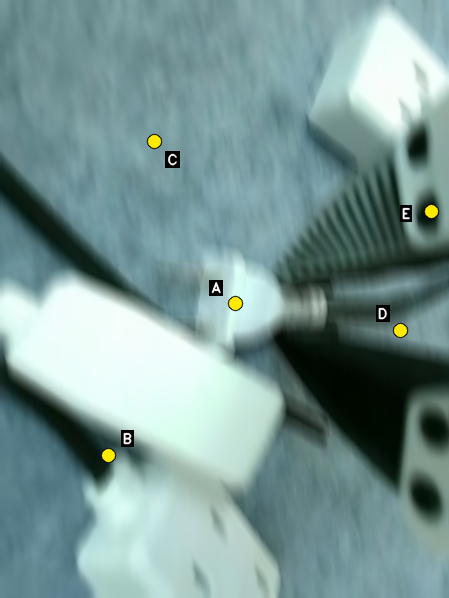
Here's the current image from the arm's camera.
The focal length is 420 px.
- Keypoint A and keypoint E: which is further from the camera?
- keypoint A
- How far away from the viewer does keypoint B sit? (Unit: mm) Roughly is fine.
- roughly 96 millimetres
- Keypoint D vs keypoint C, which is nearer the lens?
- keypoint C
